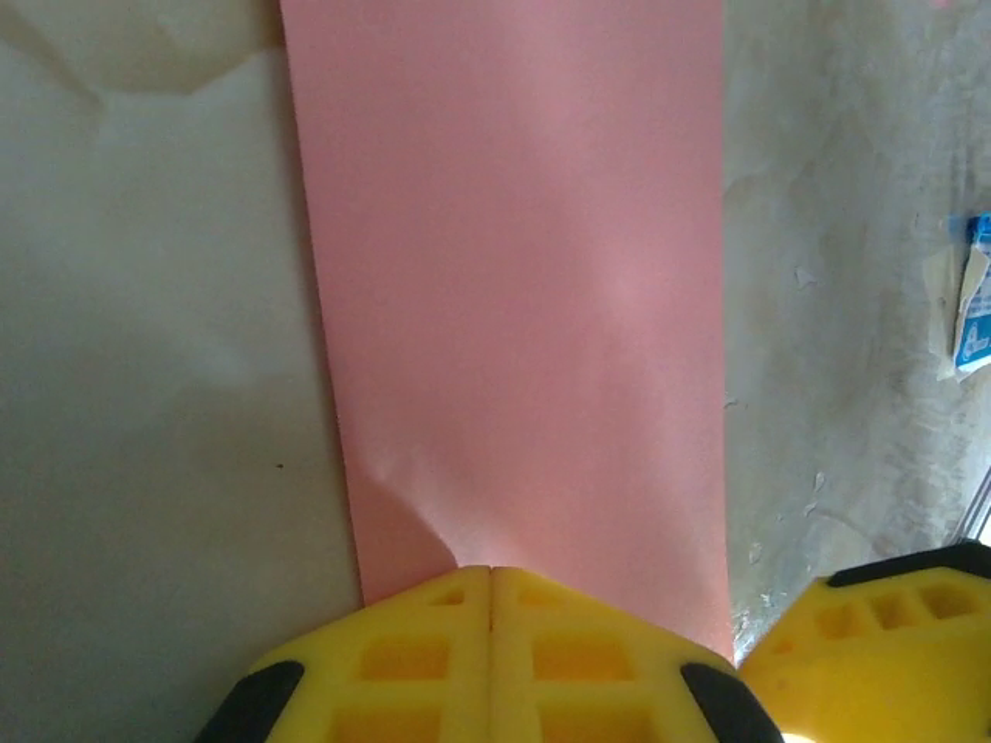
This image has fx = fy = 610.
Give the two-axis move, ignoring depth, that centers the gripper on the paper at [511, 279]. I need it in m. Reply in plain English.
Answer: I'd say 0.003 meters right and 0.044 meters up.
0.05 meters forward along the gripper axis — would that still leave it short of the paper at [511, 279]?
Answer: nope
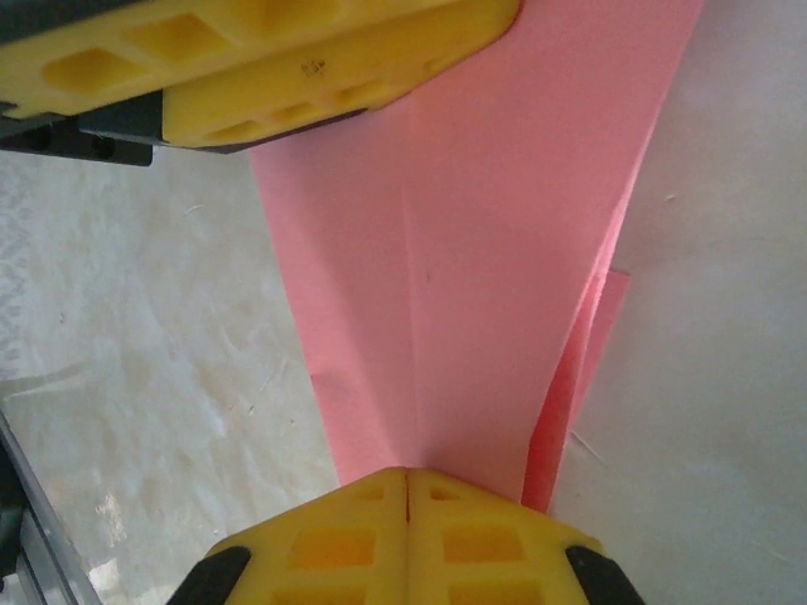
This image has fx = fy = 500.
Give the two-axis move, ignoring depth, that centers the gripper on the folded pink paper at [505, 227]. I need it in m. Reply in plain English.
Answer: I'd say 0.016 meters right and 0.048 meters up.
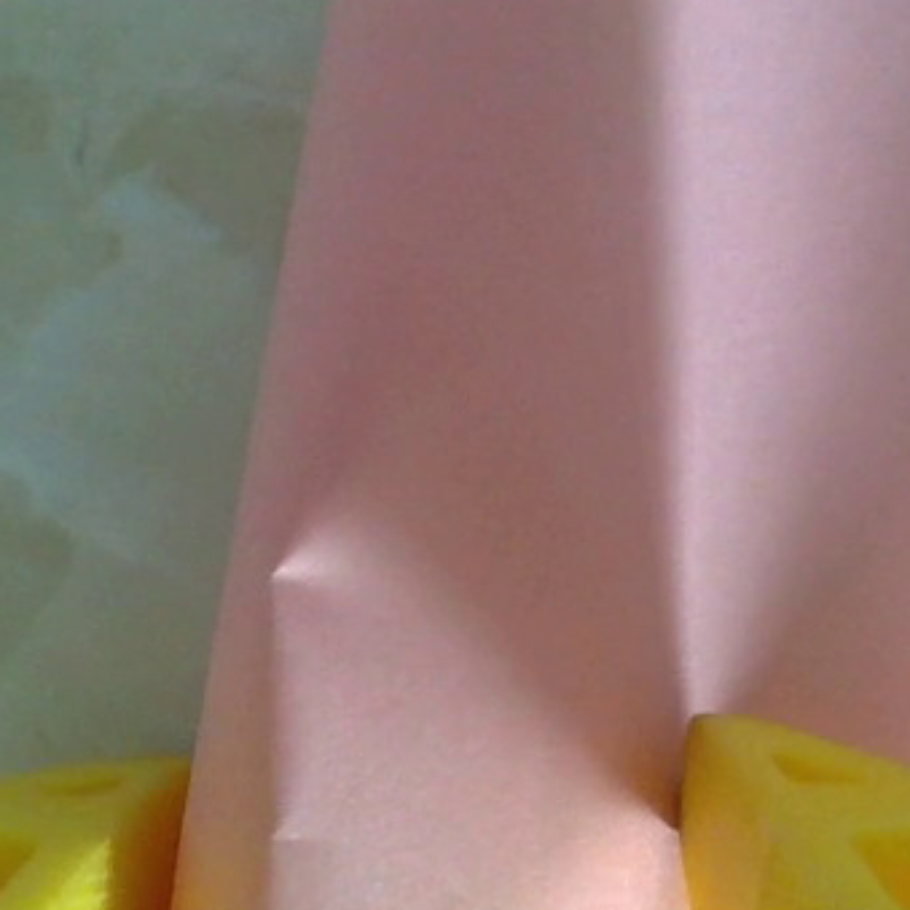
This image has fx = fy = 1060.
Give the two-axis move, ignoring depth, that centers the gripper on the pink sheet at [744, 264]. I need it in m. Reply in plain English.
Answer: I'd say 0.026 meters right and 0.041 meters up.
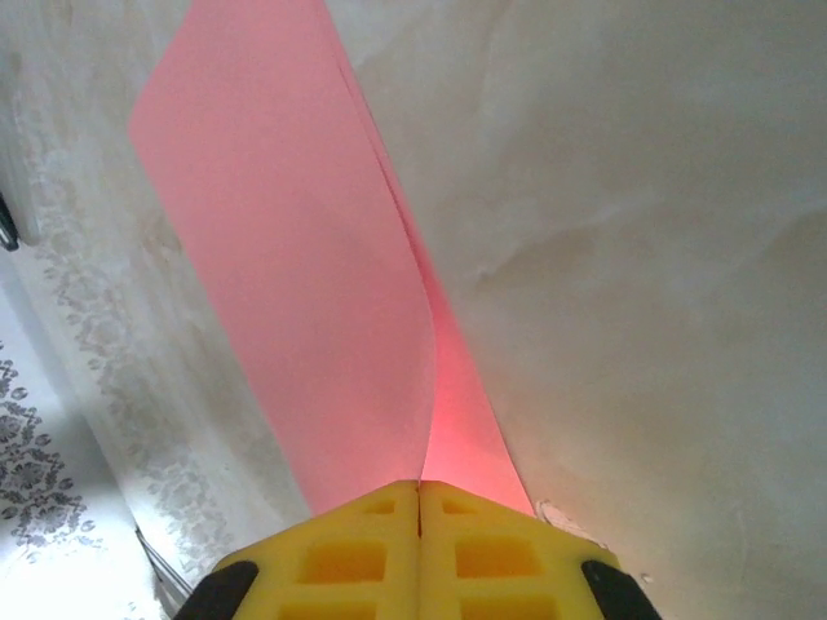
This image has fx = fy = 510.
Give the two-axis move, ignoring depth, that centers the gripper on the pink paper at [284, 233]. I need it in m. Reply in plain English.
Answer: I'd say 0.030 meters left and 0.039 meters up.
